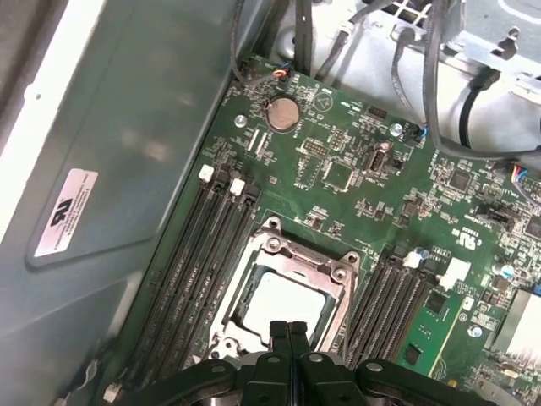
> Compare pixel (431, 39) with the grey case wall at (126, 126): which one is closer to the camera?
grey case wall at (126, 126)
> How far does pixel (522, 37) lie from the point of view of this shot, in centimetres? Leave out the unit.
13.5
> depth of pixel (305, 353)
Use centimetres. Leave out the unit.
12.1
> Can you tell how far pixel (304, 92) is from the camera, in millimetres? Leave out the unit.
218
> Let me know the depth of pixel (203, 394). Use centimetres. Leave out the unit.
9.7
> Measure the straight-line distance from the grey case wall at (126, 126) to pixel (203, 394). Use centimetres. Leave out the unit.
9.4
